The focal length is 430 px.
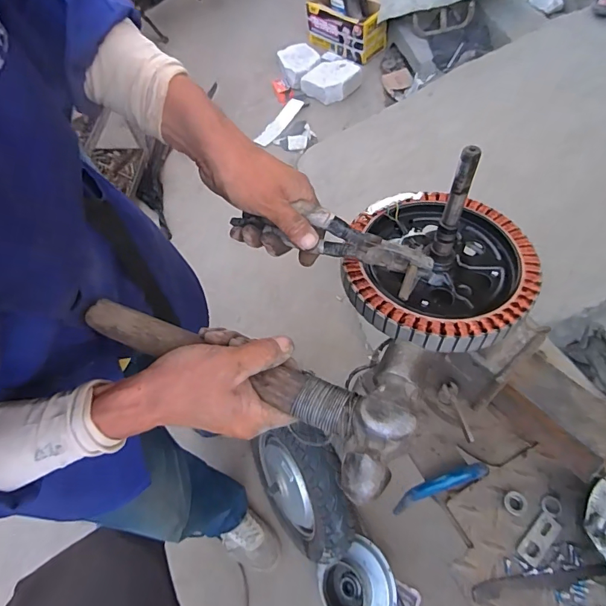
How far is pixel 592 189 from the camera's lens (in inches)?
55.80

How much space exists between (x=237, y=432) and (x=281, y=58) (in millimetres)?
2530

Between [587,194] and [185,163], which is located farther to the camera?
[185,163]

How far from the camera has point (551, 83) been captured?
1.628 meters

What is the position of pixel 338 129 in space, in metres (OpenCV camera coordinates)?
(0.175, -0.844, 2.071)

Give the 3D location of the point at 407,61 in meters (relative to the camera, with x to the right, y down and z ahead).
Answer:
(0.571, -1.316, 2.308)

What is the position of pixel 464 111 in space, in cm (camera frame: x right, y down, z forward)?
(67.4, -79.6, 175.4)

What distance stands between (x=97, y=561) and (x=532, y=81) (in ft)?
6.855

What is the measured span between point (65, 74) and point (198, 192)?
172.3 cm

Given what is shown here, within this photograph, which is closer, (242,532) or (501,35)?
(242,532)

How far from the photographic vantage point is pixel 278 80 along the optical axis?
2350 millimetres

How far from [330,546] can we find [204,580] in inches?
21.72

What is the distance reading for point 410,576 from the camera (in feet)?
3.819

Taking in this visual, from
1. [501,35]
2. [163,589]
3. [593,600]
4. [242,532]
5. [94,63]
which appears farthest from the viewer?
[501,35]

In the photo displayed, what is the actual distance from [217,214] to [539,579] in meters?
1.770

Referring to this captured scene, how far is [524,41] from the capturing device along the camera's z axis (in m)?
1.806

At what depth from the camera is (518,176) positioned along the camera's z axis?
1552 millimetres

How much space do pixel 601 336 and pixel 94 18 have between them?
58.29 inches

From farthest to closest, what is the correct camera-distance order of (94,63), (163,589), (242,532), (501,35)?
(501,35) > (242,532) > (163,589) > (94,63)

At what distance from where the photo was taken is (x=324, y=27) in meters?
2.463

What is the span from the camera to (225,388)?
0.327m

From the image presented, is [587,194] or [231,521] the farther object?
[587,194]

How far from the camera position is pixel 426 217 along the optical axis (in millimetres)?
496
